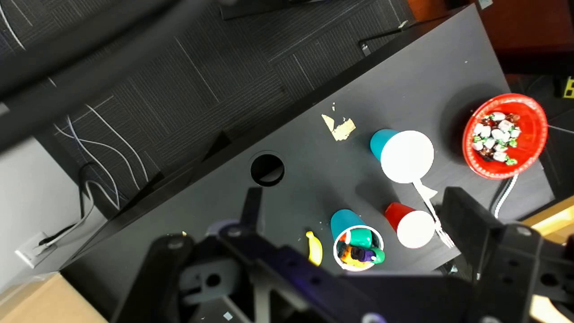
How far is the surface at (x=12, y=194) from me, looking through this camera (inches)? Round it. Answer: Looks like 42 inches.
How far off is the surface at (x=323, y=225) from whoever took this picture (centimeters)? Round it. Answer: The camera is 75 centimeters from the surface at (x=323, y=225).
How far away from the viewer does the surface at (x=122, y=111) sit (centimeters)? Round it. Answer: Roughly 140 centimeters from the viewpoint.
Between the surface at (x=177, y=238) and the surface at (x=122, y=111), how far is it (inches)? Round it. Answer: Roughly 58 inches in a straight line.
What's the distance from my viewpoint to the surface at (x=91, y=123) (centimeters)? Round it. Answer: Its depth is about 140 centimeters.
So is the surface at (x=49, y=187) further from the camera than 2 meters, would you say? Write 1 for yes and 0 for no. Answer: 0
